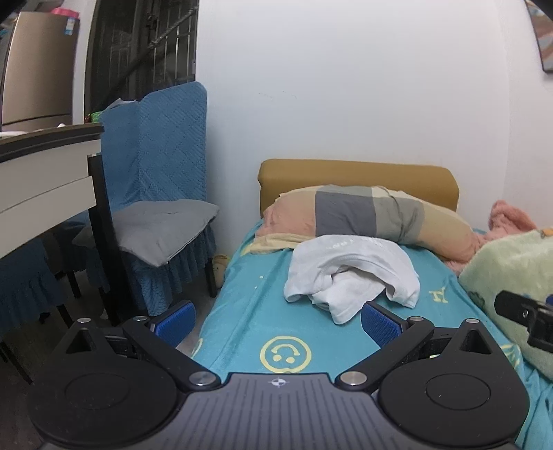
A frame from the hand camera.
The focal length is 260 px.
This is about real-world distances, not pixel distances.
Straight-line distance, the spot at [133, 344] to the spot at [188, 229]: 0.759 meters.
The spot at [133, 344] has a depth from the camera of 0.076 meters.
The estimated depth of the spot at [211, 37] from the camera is 0.897 meters.
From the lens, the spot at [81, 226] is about 0.746 meters away.
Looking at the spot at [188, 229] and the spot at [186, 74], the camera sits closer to the spot at [188, 229].
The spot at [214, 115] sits 1.050 meters from the camera.
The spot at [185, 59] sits 0.995 meters from the camera.
